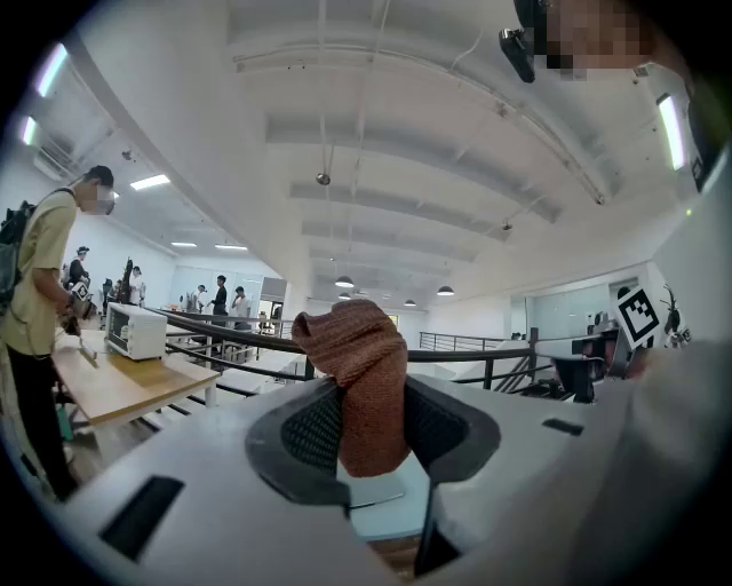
**Question:** What depth would a depth sensor at the camera report for point [410, 261]? Reply in plain English.
**Answer:** Point [410, 261] sits about 554 cm away.

**Question:** What depth would a depth sensor at the camera report for point [351, 240]? Reply in plain English.
**Answer:** Point [351, 240] sits about 469 cm away.

**Question:** What depth would a depth sensor at the camera report for the cloth seen at [360, 372]? Reply in plain English.
**Answer:** The cloth seen at [360, 372] sits about 8 cm away.

